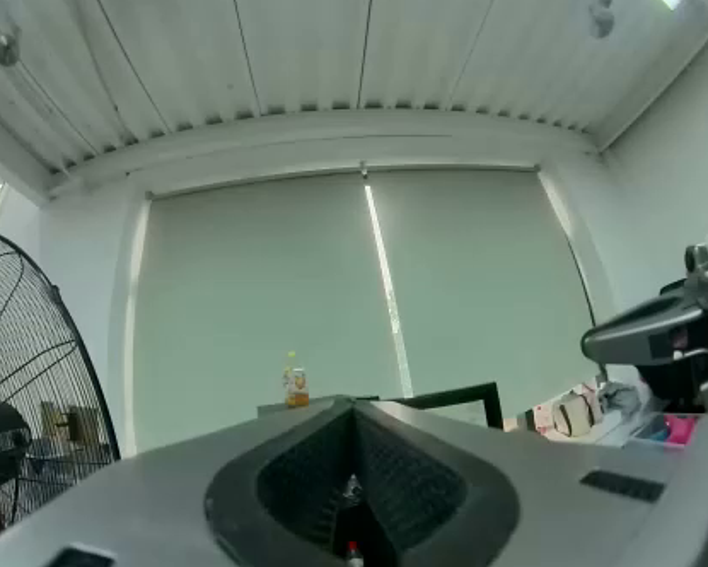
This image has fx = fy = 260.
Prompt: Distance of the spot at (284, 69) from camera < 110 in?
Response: yes

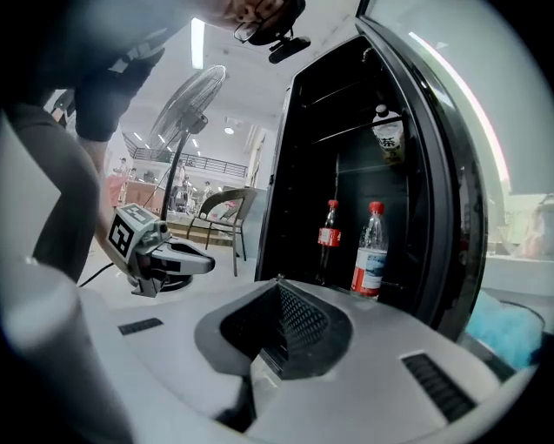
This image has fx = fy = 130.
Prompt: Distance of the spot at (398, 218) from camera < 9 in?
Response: no

